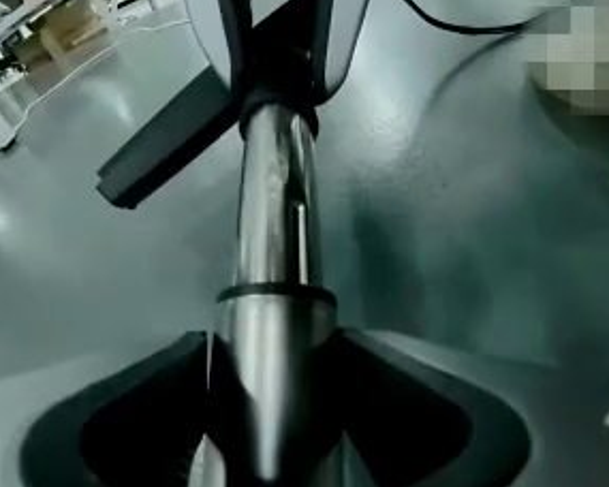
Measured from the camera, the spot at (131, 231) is 30 cm away.
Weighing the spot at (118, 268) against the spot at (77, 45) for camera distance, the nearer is the spot at (118, 268).
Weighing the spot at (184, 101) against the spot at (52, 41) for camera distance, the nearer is the spot at (184, 101).
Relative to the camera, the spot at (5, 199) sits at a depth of 42 cm.
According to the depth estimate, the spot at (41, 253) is 32 cm from the camera.
